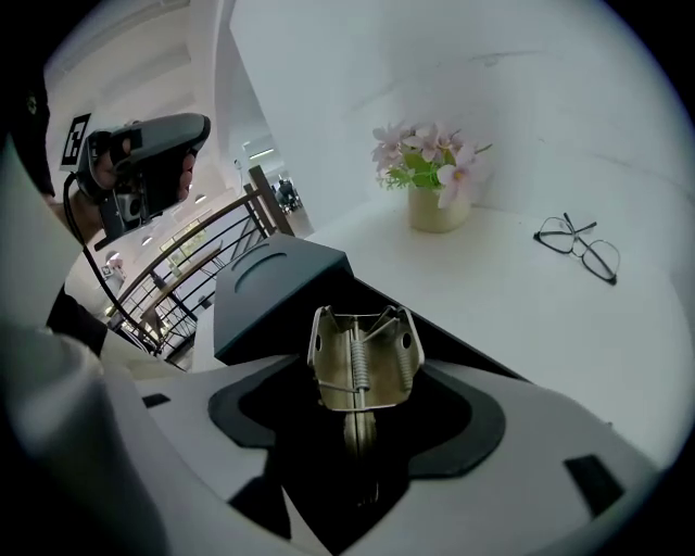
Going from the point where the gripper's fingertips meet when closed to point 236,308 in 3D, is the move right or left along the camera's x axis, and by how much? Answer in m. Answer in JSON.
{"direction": "left", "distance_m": 0.112}

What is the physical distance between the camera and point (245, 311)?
0.458ft

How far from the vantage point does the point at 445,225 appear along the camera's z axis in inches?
9.63

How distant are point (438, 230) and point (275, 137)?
1015 millimetres

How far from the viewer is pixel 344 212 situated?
0.691m

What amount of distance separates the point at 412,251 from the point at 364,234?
0.443 ft

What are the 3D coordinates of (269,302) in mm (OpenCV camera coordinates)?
(-73, 24, 138)

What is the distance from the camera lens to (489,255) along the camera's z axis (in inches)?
7.33

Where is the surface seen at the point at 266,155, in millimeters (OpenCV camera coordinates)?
(-2464, -3558, 3845)

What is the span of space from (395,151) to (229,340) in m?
0.305

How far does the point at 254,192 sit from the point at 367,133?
1918 millimetres

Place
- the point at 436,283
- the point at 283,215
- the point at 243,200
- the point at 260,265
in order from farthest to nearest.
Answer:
the point at 283,215 > the point at 243,200 > the point at 260,265 > the point at 436,283

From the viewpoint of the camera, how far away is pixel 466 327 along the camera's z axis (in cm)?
13.7

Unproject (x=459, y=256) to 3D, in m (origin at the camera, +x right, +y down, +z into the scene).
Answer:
(0.156, -0.028, 0.206)

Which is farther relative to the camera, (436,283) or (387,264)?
(387,264)

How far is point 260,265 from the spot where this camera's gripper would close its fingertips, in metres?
0.176

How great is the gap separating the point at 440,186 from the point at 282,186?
6135 mm

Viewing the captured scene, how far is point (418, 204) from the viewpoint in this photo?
24.7cm

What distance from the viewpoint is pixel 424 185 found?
21.0 centimetres

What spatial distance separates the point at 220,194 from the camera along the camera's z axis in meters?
4.117

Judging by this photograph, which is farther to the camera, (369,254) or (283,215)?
(283,215)

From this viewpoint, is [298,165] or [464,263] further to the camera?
[298,165]

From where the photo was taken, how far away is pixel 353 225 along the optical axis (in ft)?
1.354

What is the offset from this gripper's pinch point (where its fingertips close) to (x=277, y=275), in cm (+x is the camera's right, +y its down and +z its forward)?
(-7.5, -5.4, 6.7)

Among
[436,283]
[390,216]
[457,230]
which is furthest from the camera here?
[390,216]

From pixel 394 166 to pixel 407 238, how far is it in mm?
125
